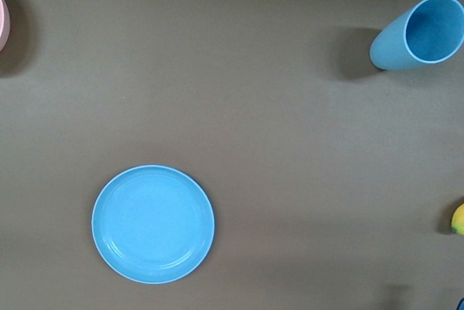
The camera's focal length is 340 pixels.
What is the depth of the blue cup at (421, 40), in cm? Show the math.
True span ≈ 8.2 cm
Edges: (403, 13), (437, 63)
Span in pixels = √((437 − 403)² + (63 − 13)²) = 60 px
Depth = focal length × true span / span in pixels = 340 × 8.2 / 60 = 46.5 cm
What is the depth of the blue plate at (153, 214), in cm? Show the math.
True span ≈ 19.8 cm
Edges: (92, 224), (213, 224)
Span in pixels = 213 − 92 = 121 px
Depth = focal length × true span / span in pixels = 340 × 19.8 / 121 = 55.6 cm
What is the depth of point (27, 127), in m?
0.53
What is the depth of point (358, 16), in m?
0.50
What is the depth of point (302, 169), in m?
0.55
